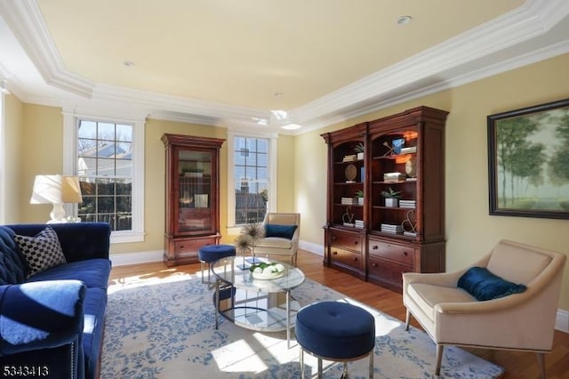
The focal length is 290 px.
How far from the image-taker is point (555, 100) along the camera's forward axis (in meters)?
2.71

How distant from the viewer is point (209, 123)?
556cm

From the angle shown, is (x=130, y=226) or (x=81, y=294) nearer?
(x=81, y=294)

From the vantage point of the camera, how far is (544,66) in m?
2.80

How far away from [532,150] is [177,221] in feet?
15.5

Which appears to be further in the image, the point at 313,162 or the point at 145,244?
the point at 313,162

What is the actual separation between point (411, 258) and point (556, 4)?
8.66 feet

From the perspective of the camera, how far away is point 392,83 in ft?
12.6

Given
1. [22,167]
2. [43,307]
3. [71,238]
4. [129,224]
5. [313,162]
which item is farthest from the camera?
[313,162]

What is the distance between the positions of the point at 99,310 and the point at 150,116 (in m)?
3.83

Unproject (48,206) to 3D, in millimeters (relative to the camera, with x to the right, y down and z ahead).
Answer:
(-3498, 257, 4367)

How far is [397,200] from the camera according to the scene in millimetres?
4023

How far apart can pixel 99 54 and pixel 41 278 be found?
247cm

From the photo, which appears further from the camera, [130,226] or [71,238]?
[130,226]

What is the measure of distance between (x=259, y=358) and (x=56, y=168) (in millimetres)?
4188

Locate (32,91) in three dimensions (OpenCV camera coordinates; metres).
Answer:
(-3.39, -1.32, 3.97)

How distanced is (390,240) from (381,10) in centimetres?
258

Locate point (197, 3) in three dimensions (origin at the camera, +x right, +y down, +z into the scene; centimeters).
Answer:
(-73, -156, 247)

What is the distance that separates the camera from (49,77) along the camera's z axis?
12.0 feet

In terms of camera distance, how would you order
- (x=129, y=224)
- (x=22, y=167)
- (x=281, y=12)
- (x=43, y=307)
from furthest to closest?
(x=129, y=224) → (x=22, y=167) → (x=281, y=12) → (x=43, y=307)

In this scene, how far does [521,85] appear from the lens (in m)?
2.96

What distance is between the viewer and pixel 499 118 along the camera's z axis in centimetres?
307

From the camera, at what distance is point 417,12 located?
2.58 metres
